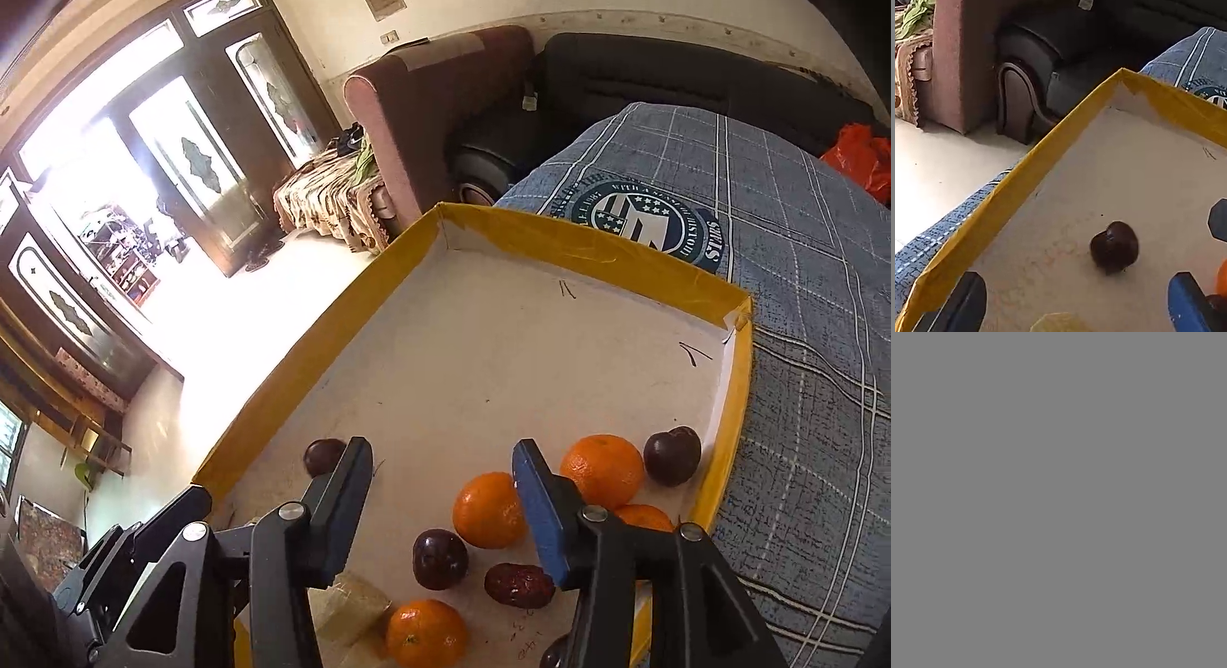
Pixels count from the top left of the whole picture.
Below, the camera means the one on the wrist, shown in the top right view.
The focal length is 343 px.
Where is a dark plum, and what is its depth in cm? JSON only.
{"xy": [1114, 247], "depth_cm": 18.9}
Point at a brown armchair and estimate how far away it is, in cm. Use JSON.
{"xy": [1002, 3], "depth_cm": 115.9}
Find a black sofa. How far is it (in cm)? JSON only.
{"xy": [1191, 3], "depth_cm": 132.3}
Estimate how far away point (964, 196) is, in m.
1.247
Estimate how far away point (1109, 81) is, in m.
0.288
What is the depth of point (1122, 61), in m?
1.346
